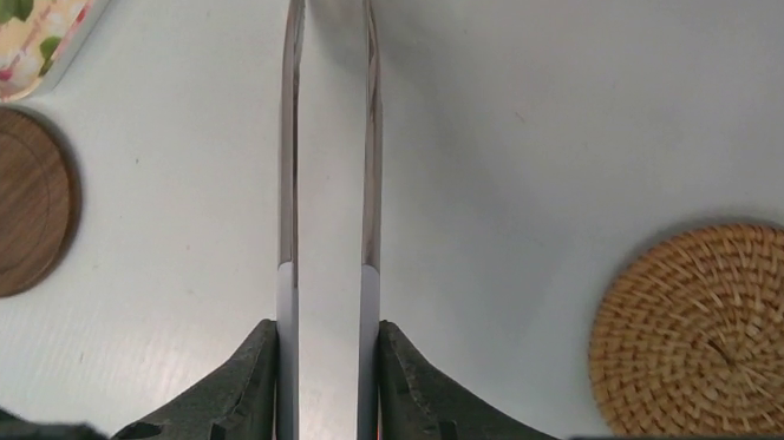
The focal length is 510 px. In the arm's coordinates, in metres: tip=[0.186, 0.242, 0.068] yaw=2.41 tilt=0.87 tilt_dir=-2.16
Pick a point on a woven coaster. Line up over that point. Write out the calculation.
Woven coaster: at (712, 337)
Where the gripper would land: (358, 308)
Offset right in the picture ≈ 0.132 m
Offset up in the picture ≈ -0.009 m
Picture right, in the arm's axes = (cos(yaw), sin(yaw)) = (cos(2.41), sin(2.41)) = (-0.744, 0.668)
Picture up, in the arm's axes = (-sin(yaw), cos(yaw)) = (-0.668, -0.744)
Move = offset right × picture right + offset up × picture up = 0.132 × (-0.744, 0.668) + (-0.009) × (-0.668, -0.744) = (-0.092, 0.095) m
Target = tip + move = (0.186, 0.242) + (-0.092, 0.095) = (0.094, 0.337) m
Distance to move = √((-0.092)² + 0.095²) = 0.132 m
Lined up before the move (within 0.02 m)? 0.132 ≥ 0.02, so no
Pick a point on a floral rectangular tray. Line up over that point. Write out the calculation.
Floral rectangular tray: at (6, 35)
Where the gripper would land: (358, 308)
Offset right in the picture ≈ -0.165 m
Offset up in the picture ≈ 0.126 m
Picture right, in the arm's axes = (cos(yaw), sin(yaw)) = (cos(2.41), sin(2.41)) = (-0.744, 0.668)
Picture up, in the arm's axes = (-sin(yaw), cos(yaw)) = (-0.668, -0.744)
Move = offset right × picture right + offset up × picture up = -0.165 × (-0.744, 0.668) + 0.126 × (-0.668, -0.744) = (0.039, -0.204) m
Target = tip + move = (0.186, 0.242) + (0.039, -0.204) = (0.225, 0.038) m
Distance to move = √(0.039² + (-0.204)²) = 0.208 m
Lined up before the move (within 0.02 m)? 0.208 ≥ 0.02, so no
